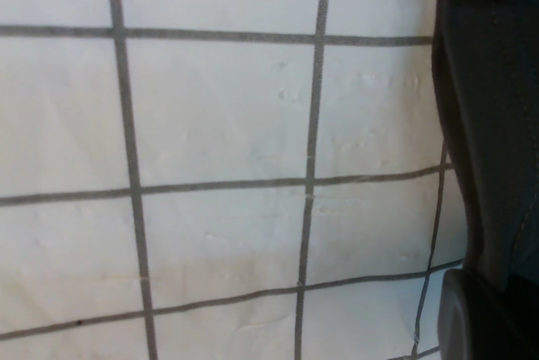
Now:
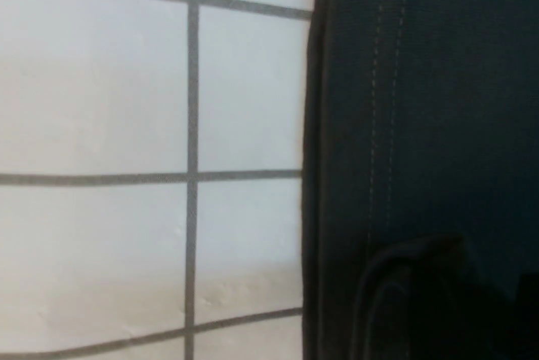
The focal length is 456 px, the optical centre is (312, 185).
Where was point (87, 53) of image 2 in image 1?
out of view
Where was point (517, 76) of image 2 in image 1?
out of view
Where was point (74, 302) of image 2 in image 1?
out of view
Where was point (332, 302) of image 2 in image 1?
on the gripper
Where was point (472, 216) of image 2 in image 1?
out of view
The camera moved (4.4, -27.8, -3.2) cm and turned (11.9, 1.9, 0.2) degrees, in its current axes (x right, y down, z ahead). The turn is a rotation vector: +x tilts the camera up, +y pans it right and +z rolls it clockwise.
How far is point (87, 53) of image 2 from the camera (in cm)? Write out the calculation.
Same point in image 1: out of view, so can't triangulate
Depth by eye ~ 9.4 cm
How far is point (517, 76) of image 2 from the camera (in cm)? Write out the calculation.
Same point in image 1: out of view, so can't triangulate
Depth by eye ~ 14.1 cm
